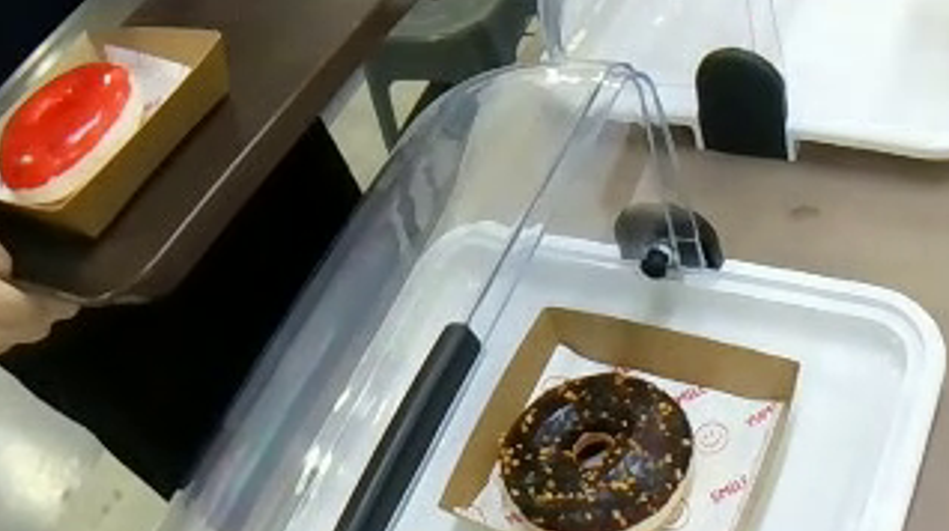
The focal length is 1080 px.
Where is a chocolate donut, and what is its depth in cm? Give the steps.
Position in the image: (595, 460)
Edge pixels: (499, 460), (690, 460)
Size in the image = 690 - 499 = 191 px
Physical size ≈ 9.2 cm
Distance from the camera = focal length * physical size / size in the image = 1080 * 9.2 / 191 = 52.0 cm
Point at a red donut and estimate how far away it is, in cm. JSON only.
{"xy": [73, 120], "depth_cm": 44.5}
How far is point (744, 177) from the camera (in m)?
0.631
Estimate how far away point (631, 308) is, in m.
0.574
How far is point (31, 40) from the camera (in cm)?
58.0
